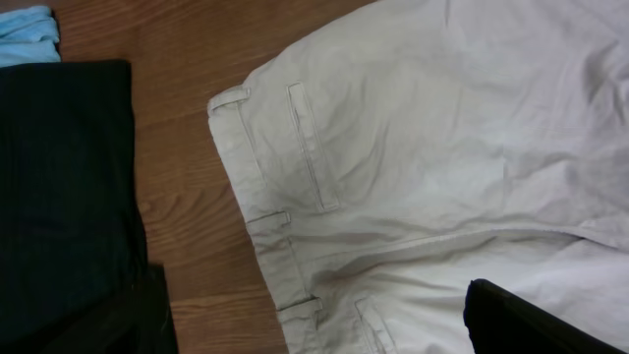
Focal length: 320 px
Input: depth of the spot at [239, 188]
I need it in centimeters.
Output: 37.0 centimeters
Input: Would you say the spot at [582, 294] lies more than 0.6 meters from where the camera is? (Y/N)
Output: N
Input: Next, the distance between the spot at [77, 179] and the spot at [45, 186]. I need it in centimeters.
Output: 4.1 centimeters
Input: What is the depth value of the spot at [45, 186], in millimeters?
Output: 376 millimeters
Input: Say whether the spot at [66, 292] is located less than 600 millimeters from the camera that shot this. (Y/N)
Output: Y
